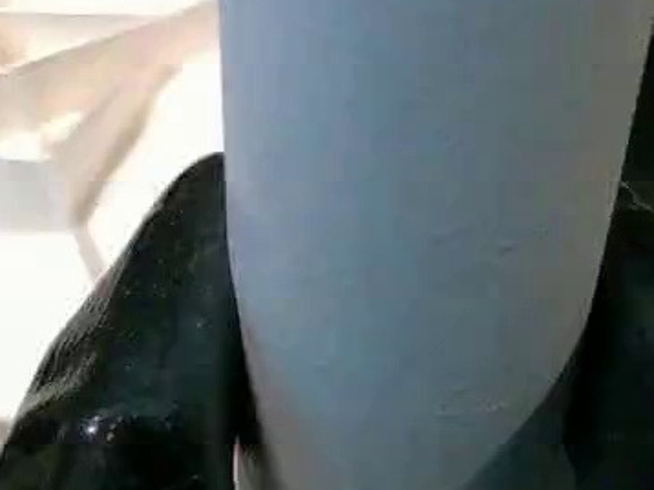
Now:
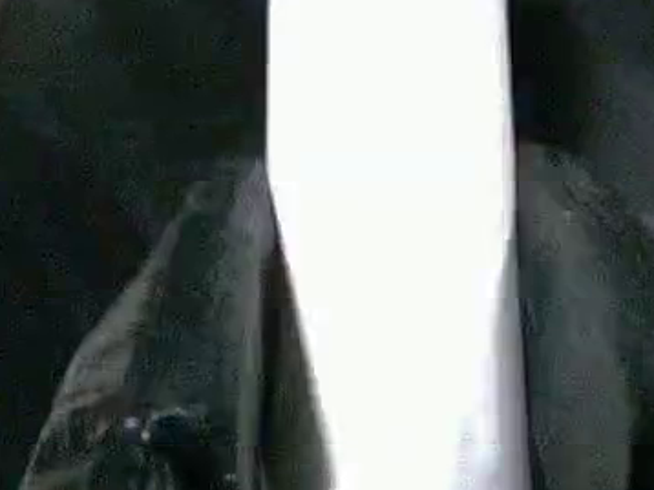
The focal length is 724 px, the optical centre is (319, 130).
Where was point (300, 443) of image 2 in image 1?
moved
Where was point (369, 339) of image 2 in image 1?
out of view
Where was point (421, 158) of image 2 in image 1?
out of view
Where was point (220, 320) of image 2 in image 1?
on the gripper
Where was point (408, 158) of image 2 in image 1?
out of view
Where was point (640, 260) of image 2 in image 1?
on the gripper
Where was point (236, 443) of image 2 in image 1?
on the gripper
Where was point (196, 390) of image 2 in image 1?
on the gripper
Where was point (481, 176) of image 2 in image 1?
out of view
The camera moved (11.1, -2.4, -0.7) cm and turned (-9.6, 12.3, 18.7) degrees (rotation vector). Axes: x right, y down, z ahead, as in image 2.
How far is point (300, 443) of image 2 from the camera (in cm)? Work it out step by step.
Same point in image 1: it moved, so can't triangulate
Depth ≈ 8.3 cm
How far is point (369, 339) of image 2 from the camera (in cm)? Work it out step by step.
Same point in image 1: out of view, so can't triangulate
Depth ≈ 8.5 cm
